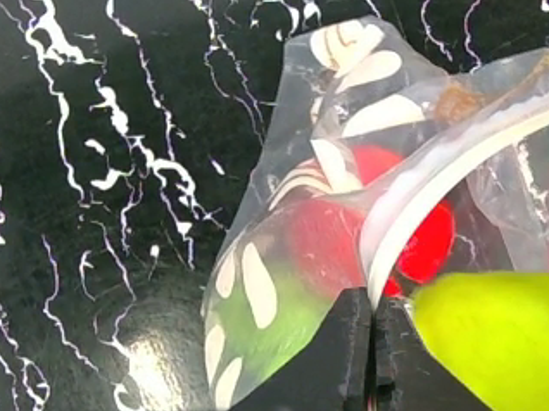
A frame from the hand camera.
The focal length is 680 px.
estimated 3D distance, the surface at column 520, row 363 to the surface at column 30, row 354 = 31.6 centimetres
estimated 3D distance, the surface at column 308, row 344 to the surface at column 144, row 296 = 29.8 centimetres
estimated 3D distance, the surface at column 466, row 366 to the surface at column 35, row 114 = 32.1 centimetres
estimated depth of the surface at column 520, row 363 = 14.6 centimetres
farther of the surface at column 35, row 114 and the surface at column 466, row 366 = The surface at column 35, row 114
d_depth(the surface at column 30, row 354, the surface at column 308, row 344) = 28.6 centimetres
